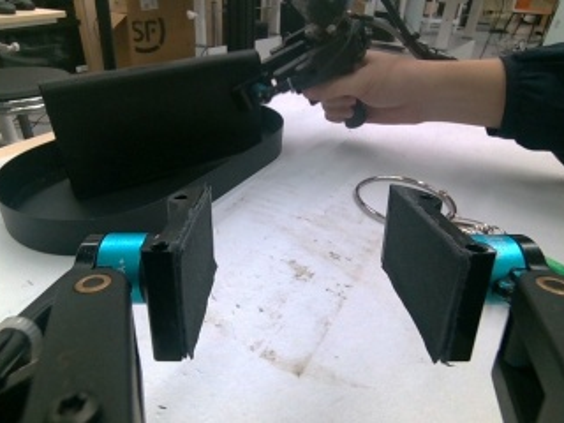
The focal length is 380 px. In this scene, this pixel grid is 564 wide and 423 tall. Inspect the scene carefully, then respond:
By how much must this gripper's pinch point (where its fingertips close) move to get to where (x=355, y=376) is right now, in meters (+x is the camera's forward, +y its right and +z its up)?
(0.082, 0.032, -0.076)

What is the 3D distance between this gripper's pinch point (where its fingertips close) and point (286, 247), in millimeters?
168

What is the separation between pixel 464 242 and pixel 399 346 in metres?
0.15

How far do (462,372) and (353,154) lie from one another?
0.885ft

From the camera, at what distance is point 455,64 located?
1.213 feet

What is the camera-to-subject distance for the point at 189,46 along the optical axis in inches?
99.05

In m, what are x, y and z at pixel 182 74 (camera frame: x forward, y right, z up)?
(0.336, -0.089, 0.122)

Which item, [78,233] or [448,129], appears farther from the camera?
[448,129]

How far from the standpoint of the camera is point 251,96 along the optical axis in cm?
36.5

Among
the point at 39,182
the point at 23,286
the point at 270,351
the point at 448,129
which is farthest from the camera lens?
the point at 448,129

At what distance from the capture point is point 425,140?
1.563ft

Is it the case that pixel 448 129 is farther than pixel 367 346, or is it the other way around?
pixel 448 129

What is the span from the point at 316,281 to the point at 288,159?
7.25 inches

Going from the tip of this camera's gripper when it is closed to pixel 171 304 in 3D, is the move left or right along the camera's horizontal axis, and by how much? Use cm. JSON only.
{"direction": "left", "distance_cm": 2.8}

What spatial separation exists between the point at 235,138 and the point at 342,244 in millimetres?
173

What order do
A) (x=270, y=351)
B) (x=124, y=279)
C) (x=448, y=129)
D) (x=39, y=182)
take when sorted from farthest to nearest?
(x=448, y=129) → (x=39, y=182) → (x=270, y=351) → (x=124, y=279)

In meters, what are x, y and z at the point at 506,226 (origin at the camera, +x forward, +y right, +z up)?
(0.322, 0.185, -0.012)

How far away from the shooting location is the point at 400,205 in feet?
0.34

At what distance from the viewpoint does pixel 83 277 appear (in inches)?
2.78

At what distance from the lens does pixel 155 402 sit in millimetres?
176

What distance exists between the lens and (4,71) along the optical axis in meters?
1.07

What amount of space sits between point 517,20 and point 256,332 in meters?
5.32

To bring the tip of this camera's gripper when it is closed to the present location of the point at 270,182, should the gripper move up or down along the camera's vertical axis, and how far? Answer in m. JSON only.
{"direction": "up", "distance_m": 0.035}

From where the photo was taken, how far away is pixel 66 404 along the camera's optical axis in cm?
4.5

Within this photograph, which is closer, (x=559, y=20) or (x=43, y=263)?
(x=43, y=263)

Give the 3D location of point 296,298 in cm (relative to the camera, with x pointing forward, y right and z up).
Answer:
(23.8, 0.9, -5.4)

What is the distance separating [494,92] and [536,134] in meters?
0.06
